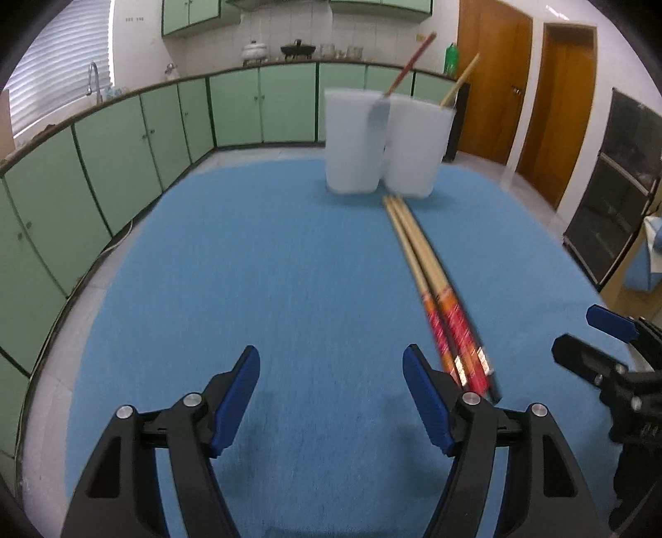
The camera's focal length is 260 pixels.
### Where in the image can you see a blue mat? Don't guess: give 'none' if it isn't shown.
x=290, y=269

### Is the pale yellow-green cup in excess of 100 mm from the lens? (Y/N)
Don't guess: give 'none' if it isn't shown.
none

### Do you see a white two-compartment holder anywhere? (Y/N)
Y

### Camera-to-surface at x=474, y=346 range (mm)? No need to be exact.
~151 mm

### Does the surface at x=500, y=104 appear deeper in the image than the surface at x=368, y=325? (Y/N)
Y

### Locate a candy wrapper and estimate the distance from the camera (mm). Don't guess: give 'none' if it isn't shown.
none

